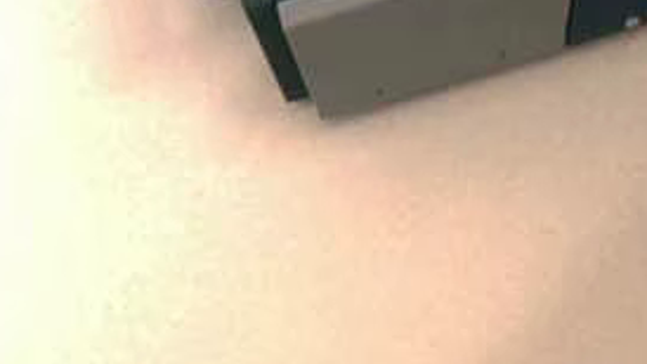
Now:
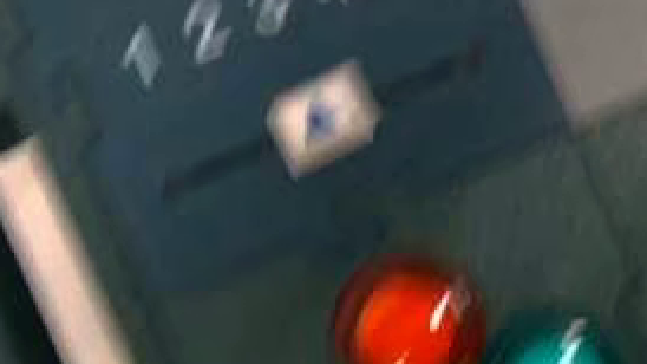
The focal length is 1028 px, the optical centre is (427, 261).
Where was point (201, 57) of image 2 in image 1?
out of view
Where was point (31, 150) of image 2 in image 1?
out of view
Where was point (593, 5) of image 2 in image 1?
out of view
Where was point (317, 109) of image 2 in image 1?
out of view
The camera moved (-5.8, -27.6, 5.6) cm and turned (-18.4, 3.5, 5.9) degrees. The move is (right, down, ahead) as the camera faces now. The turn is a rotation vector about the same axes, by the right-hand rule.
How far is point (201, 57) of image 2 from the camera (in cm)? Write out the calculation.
Match in image 1: out of view, so can't triangulate
Depth by eye ≈ 21.6 cm
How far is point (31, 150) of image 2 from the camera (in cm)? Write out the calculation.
Match in image 1: out of view, so can't triangulate
Depth by eye ≈ 21.8 cm
